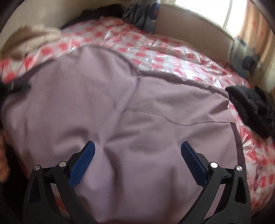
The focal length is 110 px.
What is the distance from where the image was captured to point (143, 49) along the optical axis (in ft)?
2.000

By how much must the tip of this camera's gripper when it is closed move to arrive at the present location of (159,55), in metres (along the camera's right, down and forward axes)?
(0.140, -0.394, 0.458)

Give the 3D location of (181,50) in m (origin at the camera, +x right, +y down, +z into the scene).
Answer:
(0.332, -0.461, 0.643)

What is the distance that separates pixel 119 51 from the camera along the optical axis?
1.767 feet

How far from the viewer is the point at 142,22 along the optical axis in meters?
0.753

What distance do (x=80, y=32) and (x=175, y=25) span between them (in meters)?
0.879

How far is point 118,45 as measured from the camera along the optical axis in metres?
0.582

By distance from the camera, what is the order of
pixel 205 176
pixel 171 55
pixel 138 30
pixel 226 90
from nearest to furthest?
pixel 205 176 → pixel 226 90 → pixel 171 55 → pixel 138 30

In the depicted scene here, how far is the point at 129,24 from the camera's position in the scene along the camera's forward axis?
731 mm

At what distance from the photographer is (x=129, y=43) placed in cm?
61.7

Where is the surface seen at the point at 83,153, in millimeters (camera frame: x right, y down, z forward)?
(-46, 35, 78)

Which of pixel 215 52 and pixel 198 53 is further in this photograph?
pixel 215 52

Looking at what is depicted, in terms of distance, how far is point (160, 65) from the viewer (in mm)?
485

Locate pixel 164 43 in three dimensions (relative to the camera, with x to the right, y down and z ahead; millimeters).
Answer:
(222, -547, 693)

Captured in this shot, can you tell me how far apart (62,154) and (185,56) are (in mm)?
833

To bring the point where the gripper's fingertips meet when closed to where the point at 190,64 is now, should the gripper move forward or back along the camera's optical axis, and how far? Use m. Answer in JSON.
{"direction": "forward", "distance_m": 0.462}

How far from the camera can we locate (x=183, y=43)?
29.94 inches

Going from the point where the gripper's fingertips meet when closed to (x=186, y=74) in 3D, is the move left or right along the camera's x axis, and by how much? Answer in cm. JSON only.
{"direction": "right", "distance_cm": 25.1}

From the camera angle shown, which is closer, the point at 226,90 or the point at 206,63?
the point at 226,90

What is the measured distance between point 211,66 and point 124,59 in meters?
0.762

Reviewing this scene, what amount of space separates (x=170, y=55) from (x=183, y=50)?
165 mm

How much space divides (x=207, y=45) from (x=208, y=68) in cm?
47.1

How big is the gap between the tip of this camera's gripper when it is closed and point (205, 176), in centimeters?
9.0

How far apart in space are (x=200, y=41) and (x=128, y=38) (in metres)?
0.783

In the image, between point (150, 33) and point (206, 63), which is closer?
point (206, 63)

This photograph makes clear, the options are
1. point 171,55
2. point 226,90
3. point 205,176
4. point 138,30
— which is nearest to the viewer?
point 205,176

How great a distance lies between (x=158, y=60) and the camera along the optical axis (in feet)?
1.733
